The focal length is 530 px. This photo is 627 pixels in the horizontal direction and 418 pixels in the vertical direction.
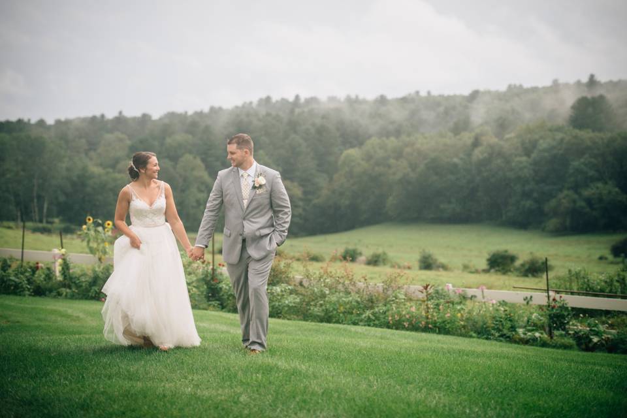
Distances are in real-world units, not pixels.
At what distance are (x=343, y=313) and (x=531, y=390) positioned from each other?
22.2 ft

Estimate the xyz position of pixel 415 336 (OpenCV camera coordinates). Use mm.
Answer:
(1749, 2188, 9211)

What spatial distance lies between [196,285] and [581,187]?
195 ft

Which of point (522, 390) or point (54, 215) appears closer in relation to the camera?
point (522, 390)

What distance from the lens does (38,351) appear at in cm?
577

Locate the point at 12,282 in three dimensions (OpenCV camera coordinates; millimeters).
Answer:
(-7684, 1873, 13633)

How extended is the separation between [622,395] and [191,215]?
7002 centimetres

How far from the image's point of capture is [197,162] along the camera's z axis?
78750mm

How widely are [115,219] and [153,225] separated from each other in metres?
0.42

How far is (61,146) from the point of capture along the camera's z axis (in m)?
75.9

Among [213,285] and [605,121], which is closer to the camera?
[213,285]

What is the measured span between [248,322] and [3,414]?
8.98 ft

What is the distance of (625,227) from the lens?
185 ft

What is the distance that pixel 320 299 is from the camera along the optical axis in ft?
39.8

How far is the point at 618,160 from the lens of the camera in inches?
2443

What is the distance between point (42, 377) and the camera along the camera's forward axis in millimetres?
4855

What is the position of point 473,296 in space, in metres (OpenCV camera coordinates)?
(3.51, 1.93, 11.77)

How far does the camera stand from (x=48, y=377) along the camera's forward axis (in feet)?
15.8

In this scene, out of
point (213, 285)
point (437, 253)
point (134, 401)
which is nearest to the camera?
point (134, 401)

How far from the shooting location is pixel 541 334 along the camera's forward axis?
9.52 m

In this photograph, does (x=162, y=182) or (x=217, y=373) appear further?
(x=162, y=182)

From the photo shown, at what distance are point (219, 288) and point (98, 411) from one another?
941cm

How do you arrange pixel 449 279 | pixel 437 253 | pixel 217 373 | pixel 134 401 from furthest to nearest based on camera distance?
pixel 437 253 > pixel 449 279 > pixel 217 373 > pixel 134 401
